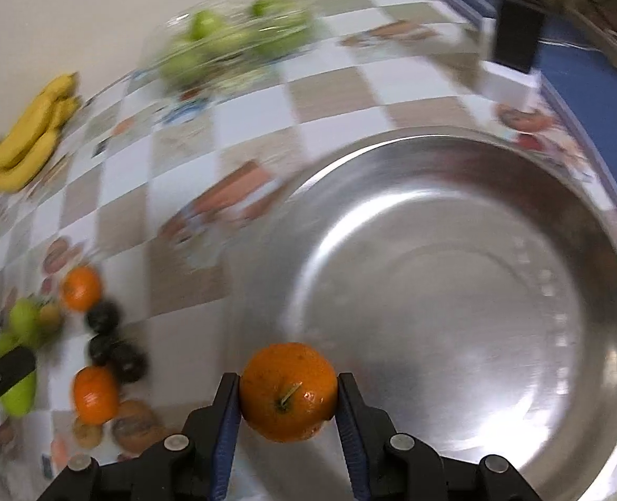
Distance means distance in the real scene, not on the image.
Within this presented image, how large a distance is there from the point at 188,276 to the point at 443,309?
160 mm

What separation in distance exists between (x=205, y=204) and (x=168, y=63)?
0.174 m

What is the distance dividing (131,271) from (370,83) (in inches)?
9.53

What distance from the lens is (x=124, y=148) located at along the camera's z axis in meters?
0.283

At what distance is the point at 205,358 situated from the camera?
181mm

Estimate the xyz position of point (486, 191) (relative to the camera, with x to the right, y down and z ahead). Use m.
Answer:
(0.108, -0.040, 0.175)

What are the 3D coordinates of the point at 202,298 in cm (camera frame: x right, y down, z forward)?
(-6.8, 3.0, 19.7)

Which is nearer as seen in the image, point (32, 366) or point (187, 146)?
point (32, 366)

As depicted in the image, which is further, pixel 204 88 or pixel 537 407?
pixel 204 88

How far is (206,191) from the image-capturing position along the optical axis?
229mm

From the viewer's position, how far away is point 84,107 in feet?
1.232

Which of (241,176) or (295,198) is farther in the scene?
(241,176)

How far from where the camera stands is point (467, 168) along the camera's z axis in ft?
0.571

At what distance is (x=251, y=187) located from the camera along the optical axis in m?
0.221

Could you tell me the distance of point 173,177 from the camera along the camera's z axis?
0.804 feet

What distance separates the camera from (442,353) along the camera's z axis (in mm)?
153

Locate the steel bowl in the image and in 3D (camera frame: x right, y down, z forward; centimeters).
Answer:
[470, 306], at (8.9, 2.7, 16.0)

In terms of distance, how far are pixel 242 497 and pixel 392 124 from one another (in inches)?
10.36
